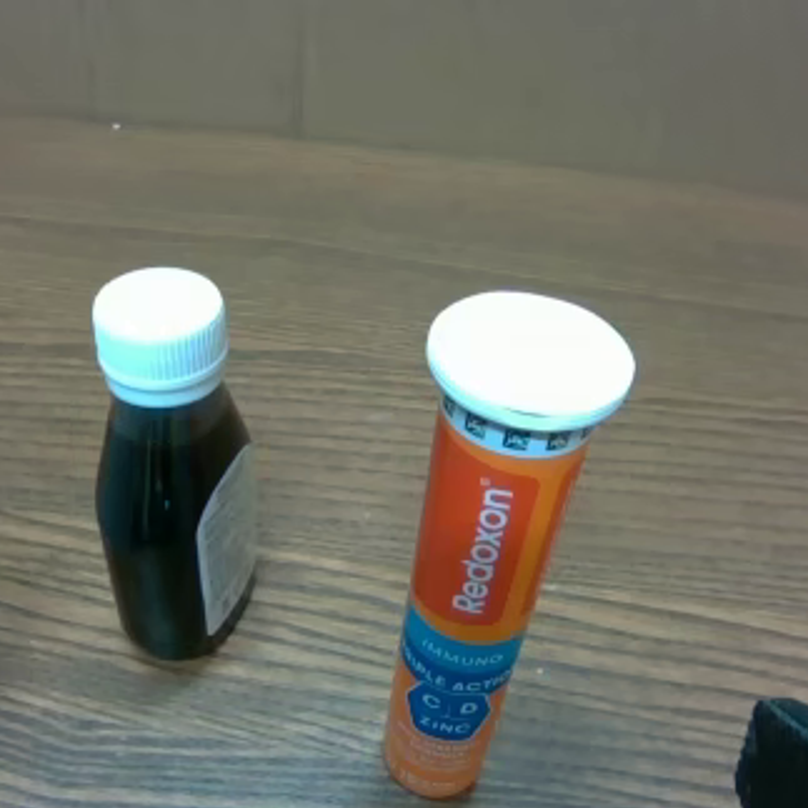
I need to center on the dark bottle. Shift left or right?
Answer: To grasp the dark bottle, the jaws have to slide left.
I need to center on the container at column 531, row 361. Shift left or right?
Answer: To grasp the container at column 531, row 361, the jaws have to slide right.
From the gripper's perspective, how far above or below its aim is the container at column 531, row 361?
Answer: In the gripper frame, the vertical correction needed to align with the container at column 531, row 361 is 2.9 cm up.
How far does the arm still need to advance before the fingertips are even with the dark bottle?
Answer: The approach depth from the fingertips to the dark bottle is about 10.5 cm.
